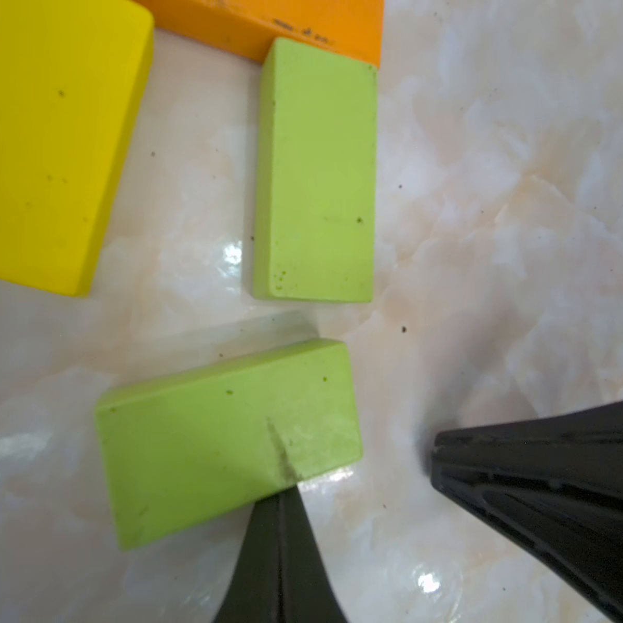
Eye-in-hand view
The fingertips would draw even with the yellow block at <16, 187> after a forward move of 0.6 cm.
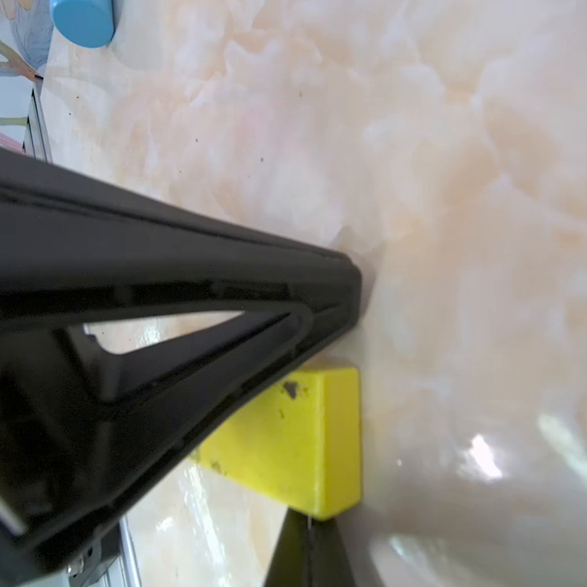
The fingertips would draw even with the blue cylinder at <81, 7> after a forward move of 17.9 cm.
